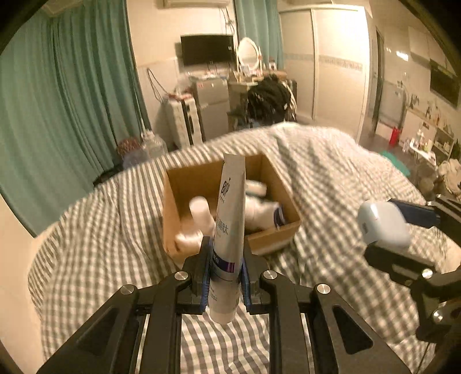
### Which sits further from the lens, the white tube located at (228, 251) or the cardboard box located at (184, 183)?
the cardboard box

